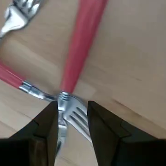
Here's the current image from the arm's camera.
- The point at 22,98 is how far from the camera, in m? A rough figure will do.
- Estimated at 0.15 meters.
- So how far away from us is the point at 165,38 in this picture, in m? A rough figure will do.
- 0.12 meters from the camera.
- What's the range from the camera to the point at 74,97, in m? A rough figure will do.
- Somewhere near 0.14 meters.
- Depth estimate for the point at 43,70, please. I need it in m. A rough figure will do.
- That's 0.14 meters.
